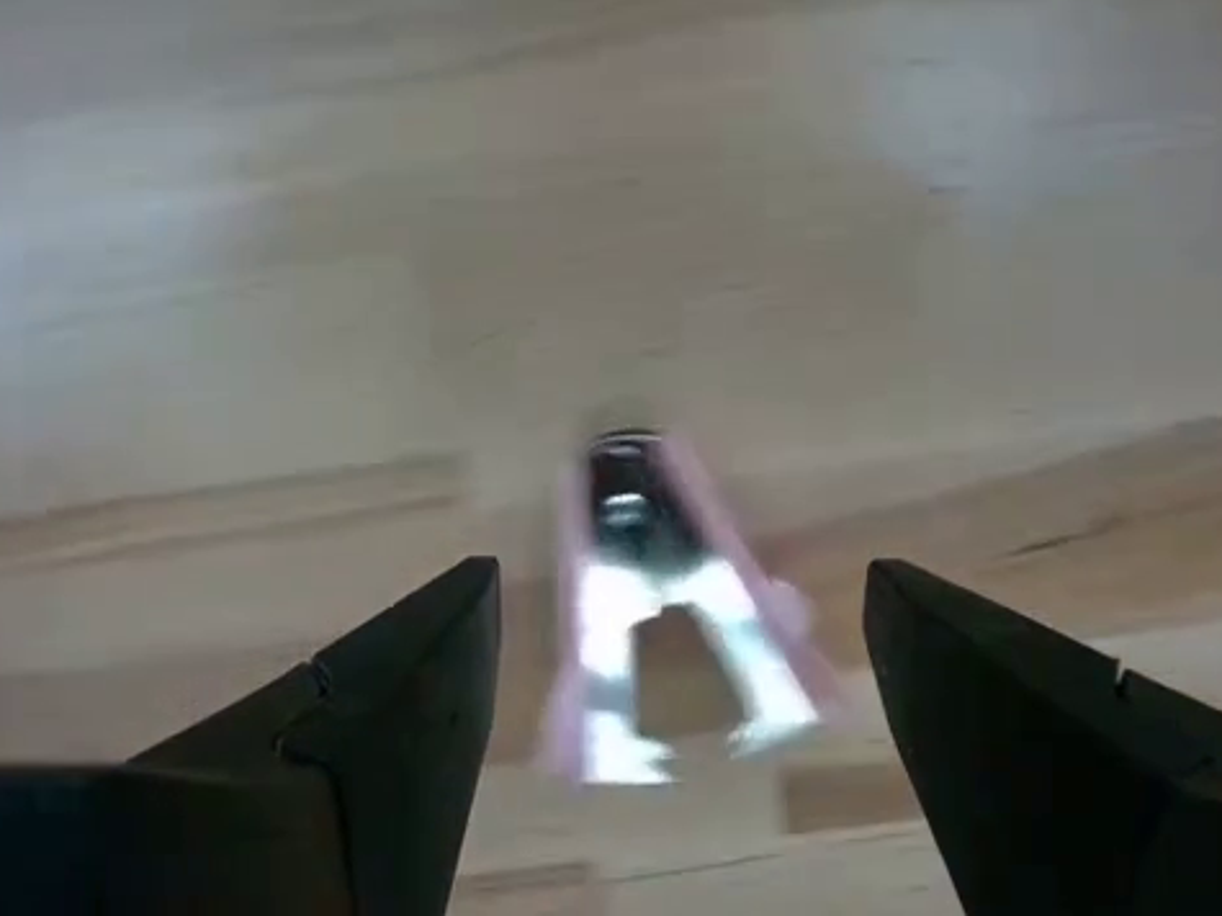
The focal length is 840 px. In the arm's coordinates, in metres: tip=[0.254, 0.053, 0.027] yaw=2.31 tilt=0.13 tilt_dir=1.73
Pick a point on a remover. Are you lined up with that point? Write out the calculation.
Remover: pixel (652, 608)
Going straight down, the gripper lands at: (651, 513)
Error right in the image ≈ 0.001 m
Error up in the image ≈ -0.018 m
Image right, in the arm's axes = (cos(yaw), sin(yaw)) = (cos(2.31), sin(2.31)) = (-0.674, 0.739)
Image up, in the arm's axes = (-sin(yaw), cos(yaw)) = (-0.739, -0.674)
Move = error right × image right + error up × image up = 0.001 × (-0.674, 0.739) + (-0.018) × (-0.739, -0.674) = (0.013, 0.013) m
Target = tip + move = (0.254, 0.053) + (0.013, 0.013) = (0.267, 0.066) m
Distance to move = √(0.013² + 0.013²) = 0.018 m
Lined up (within 0.02 m)? 0.018 < 0.02, so yes
